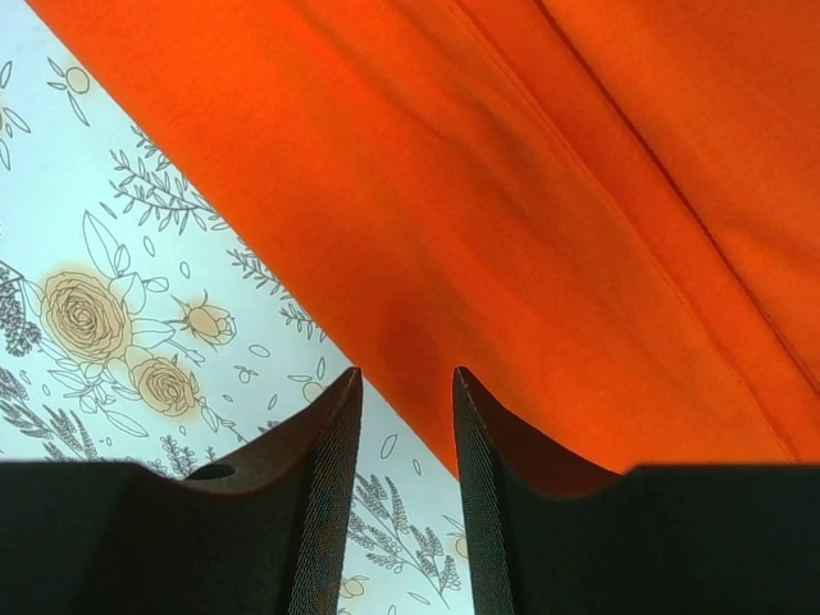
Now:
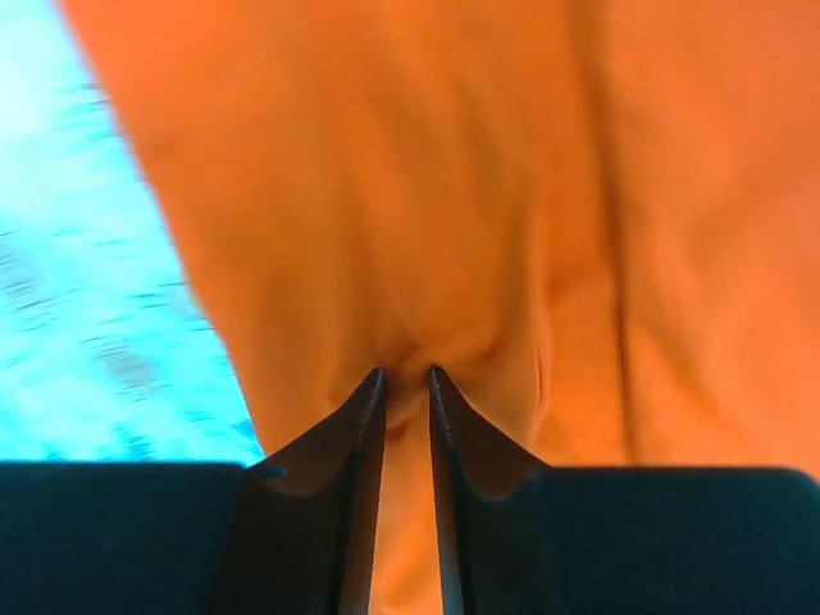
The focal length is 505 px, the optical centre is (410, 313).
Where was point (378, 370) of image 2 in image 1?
moved
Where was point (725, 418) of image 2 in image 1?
[664, 366]
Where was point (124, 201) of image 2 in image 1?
[151, 246]
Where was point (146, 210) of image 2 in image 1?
[166, 251]
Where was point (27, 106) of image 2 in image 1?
[83, 187]
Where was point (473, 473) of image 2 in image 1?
on the gripper
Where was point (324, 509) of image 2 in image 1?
on the gripper
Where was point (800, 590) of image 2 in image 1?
on the gripper
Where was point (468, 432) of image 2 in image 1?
on the gripper
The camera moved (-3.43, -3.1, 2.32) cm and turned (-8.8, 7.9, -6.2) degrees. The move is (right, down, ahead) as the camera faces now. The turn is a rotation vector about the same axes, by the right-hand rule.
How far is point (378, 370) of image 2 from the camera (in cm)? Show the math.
In image 1: it moved, so can't triangulate
Depth by eye: about 14.0 cm
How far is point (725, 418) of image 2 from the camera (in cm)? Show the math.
In image 1: (664, 366)
Lens distortion: small
Corrected for the turn = (664, 366) rotated by (8.8, -7.9, 6.2) degrees = (578, 309)
Parallax in x = 578 - 725 = -147 px
Pixels from centre = 578 - 410 = 168 px
Depth = (focal length * move right - pixels from centre * move ahead) / parallax = (505 * (-3.43) - 168 * 2.32) / (-147) = (-1732.15 - 389.76) / (-147) = -2121.91 / (-147) = 14.4 cm
